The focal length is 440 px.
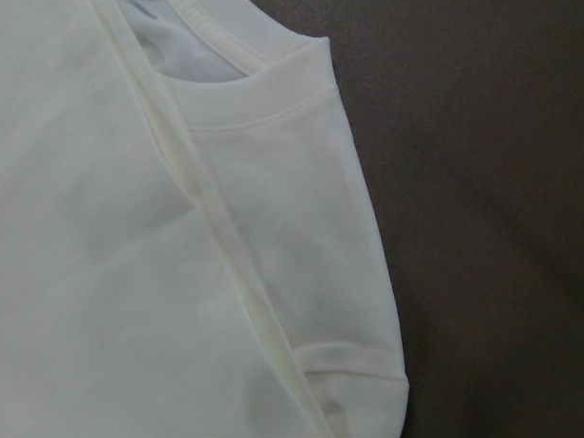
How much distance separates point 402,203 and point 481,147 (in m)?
0.037

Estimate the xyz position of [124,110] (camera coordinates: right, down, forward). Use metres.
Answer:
(-0.075, -0.049, 0.200)

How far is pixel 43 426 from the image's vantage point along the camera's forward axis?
18.0 centimetres

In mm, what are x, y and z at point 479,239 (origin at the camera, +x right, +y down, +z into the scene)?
(70, 7, 164)

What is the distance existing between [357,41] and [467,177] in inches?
2.92

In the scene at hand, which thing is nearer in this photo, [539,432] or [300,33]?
[539,432]

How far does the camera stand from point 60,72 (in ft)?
0.694

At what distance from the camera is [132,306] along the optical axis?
18.3cm

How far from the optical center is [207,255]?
181mm

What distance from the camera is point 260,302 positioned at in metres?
0.174

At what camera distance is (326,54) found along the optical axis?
0.187 meters

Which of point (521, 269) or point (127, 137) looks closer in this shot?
point (521, 269)

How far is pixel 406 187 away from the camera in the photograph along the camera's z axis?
0.173 meters

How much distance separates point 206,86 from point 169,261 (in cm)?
7.8

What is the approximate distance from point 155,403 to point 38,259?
0.269ft

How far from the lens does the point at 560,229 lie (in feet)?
0.523

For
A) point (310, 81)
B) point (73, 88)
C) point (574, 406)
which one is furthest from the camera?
point (73, 88)

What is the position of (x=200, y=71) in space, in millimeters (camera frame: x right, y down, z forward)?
(-41, -66, 197)

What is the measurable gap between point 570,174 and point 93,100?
0.203 metres

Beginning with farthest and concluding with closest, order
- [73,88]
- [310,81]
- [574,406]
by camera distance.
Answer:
[73,88] > [310,81] > [574,406]

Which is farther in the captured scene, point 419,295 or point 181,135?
point 181,135

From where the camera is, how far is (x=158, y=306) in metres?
0.181

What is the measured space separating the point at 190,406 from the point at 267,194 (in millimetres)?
88
